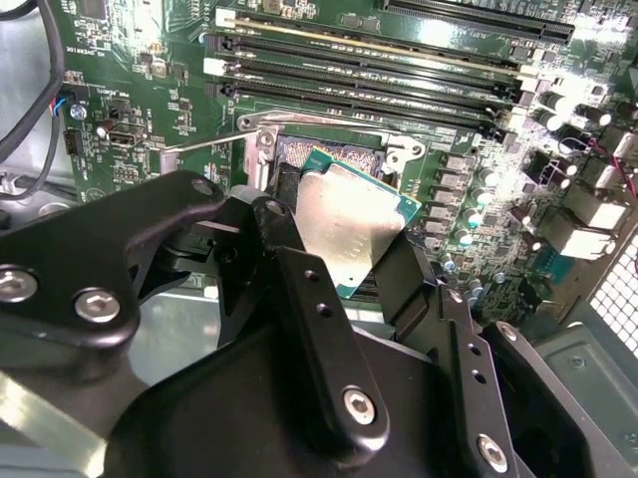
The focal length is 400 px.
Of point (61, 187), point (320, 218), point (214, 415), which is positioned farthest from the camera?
point (61, 187)

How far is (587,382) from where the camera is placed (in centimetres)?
20.4

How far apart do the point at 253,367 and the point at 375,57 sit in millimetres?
168

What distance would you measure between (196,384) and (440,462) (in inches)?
1.79

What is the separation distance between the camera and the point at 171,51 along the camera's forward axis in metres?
0.191

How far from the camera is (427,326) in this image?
11.2 cm

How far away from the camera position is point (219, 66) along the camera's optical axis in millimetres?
178

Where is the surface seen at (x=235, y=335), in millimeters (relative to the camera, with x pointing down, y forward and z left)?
(25, 100, 21)

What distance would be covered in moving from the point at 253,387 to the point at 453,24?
0.613ft

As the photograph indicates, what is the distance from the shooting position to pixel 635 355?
0.646 feet

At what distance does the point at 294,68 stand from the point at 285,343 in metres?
0.155

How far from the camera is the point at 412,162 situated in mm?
222

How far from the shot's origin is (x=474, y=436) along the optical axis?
0.070 meters

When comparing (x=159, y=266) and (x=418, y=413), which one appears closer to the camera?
(x=418, y=413)

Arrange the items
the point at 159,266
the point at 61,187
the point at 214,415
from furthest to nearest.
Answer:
the point at 61,187
the point at 159,266
the point at 214,415

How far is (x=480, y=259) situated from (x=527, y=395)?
0.562 ft

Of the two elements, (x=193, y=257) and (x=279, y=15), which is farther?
(x=279, y=15)

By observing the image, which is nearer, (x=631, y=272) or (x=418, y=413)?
(x=418, y=413)

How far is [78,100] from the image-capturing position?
0.662 ft

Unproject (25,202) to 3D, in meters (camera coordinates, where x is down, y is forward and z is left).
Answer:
(-0.022, 0.251, 0.188)

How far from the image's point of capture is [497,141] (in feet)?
0.657

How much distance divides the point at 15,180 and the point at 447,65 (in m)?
0.259

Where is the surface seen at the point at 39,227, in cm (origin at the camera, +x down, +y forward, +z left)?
(-0.2, 7.2, 5.1)
